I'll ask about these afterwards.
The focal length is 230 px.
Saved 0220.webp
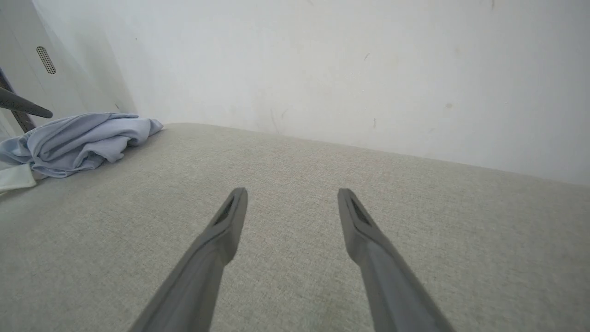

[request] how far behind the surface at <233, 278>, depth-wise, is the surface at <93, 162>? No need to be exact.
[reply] 18 centimetres
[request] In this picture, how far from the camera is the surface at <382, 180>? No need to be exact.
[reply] 25 centimetres
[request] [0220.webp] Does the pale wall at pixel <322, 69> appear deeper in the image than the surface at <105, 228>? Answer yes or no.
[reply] yes
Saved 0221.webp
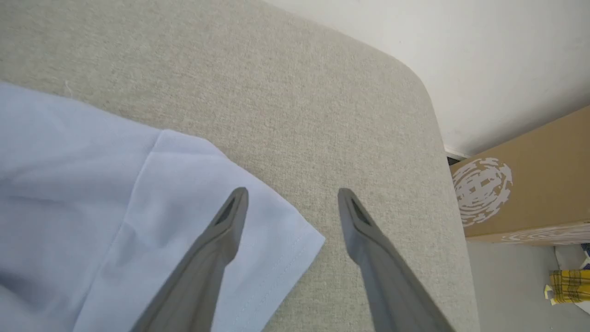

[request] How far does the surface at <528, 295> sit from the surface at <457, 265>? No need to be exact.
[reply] 87 centimetres
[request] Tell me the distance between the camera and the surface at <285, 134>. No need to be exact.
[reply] 20 centimetres
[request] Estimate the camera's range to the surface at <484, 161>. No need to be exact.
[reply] 66 centimetres
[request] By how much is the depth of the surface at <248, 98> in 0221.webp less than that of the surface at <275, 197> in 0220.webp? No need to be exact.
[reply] 3 centimetres
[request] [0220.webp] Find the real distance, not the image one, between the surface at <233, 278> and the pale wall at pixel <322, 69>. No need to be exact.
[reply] 44 centimetres
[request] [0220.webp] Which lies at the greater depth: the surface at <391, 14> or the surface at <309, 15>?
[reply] the surface at <309, 15>
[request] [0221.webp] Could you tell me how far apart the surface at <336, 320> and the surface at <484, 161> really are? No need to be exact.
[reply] 75 centimetres
